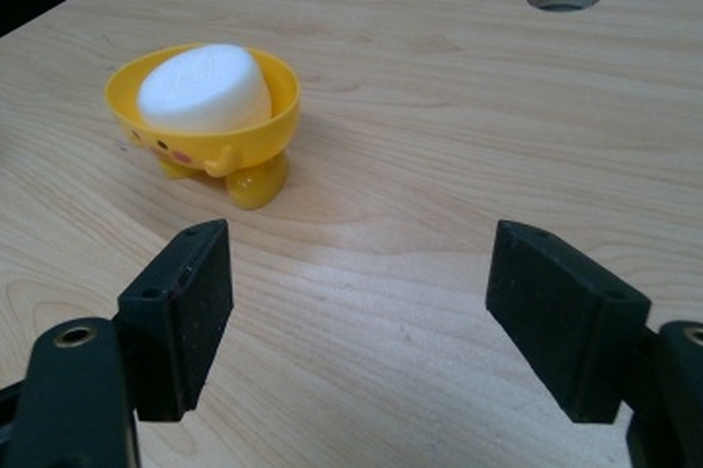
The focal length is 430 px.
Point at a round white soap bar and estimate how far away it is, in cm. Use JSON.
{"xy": [204, 92], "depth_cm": 19.8}
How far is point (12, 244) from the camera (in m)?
0.252
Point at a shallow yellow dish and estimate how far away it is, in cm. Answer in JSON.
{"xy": [241, 155], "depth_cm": 19.8}
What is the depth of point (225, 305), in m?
0.099
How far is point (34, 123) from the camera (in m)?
0.342
